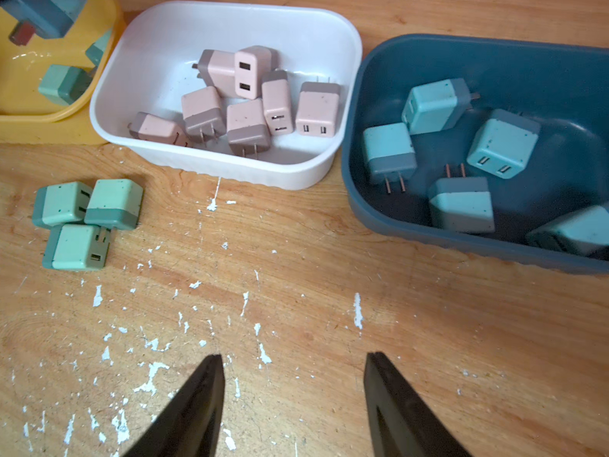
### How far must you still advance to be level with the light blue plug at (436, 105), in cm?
18.4cm.

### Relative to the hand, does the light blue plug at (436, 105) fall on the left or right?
Right.

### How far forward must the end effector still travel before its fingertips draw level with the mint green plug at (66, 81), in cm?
28.3cm.

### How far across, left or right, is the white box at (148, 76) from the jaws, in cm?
17.0cm left.

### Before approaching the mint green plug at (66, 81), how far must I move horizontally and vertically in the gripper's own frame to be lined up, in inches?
10.9in left, then 3.4in up.

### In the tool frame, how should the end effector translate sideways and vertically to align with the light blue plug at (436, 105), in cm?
12.4cm right, then 7.0cm up.

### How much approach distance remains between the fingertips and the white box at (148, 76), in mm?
274mm.

